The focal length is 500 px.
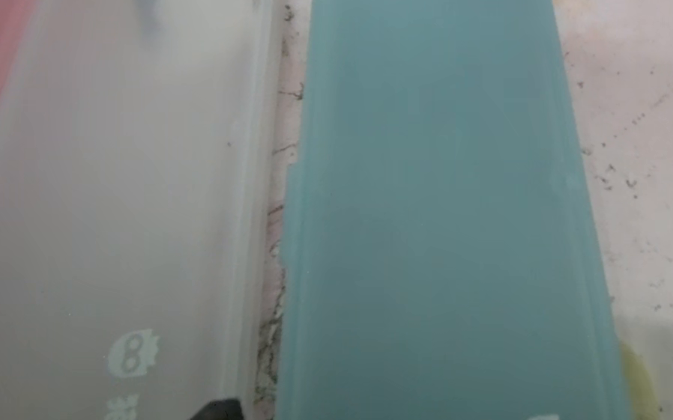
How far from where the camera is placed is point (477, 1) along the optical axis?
0.146 metres

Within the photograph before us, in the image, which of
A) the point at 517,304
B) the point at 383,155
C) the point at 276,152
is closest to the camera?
the point at 517,304

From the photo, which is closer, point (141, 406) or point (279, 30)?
point (141, 406)

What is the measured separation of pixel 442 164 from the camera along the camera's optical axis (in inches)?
5.13

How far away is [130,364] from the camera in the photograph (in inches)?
5.28

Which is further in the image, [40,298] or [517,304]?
[40,298]

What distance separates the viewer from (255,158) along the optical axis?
154 mm

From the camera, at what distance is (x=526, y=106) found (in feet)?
0.423

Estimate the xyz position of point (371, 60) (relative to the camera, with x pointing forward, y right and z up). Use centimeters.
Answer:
(14.8, 1.1, 4.2)

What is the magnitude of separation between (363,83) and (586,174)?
70 millimetres

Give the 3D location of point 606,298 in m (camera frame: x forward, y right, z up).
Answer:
(0.108, 0.062, -0.020)

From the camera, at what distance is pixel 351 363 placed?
0.118 meters

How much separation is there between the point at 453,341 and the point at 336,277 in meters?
0.031

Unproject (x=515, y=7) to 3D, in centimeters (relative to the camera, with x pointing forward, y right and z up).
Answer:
(14.1, 5.4, 5.8)

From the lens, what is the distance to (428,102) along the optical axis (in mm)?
138

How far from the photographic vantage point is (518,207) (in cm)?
12.0

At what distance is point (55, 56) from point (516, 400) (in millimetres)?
160

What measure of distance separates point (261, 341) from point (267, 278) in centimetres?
1.6

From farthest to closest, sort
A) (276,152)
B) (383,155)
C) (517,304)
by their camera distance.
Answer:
(276,152)
(383,155)
(517,304)

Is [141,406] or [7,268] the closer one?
[141,406]

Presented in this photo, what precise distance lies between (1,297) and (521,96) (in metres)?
0.136

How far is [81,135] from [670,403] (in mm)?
168

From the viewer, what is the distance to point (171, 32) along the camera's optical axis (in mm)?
170
